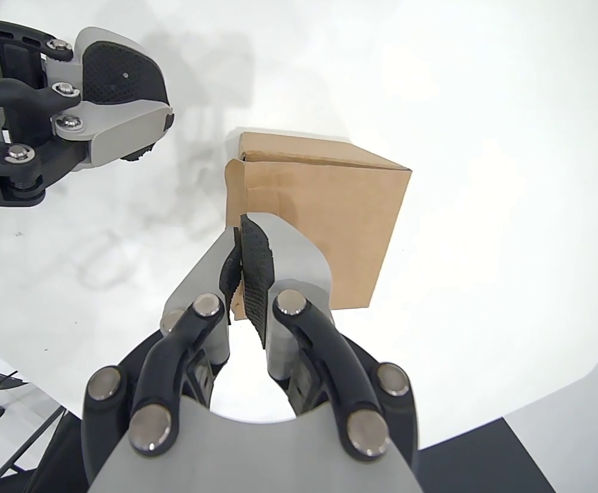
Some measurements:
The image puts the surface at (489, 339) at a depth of 32.6 cm.
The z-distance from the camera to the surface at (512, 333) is 32.8 cm.
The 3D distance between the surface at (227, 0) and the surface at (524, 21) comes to 19.7 cm.
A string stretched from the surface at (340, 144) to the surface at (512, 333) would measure 30.1 cm.
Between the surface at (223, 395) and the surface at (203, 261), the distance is 26.8 cm.
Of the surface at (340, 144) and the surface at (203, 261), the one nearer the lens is the surface at (203, 261).
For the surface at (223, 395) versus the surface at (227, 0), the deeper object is the surface at (223, 395).
